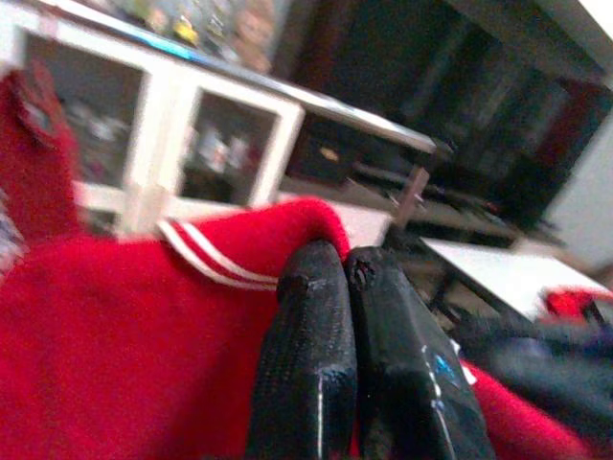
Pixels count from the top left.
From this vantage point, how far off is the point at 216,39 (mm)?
The point at 216,39 has a depth from the camera of 1078 mm.
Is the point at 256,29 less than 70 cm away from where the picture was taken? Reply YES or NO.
NO
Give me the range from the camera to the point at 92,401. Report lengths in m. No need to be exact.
The point at 92,401 sits 0.11 m from the camera.
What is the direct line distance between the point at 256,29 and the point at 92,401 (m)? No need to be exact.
Measured point to point, the point at 256,29 and the point at 92,401 are 1.18 m apart.
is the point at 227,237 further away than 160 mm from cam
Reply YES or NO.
NO
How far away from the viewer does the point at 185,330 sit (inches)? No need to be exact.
Relative to the camera, the point at 185,330 sits at a depth of 4 in.
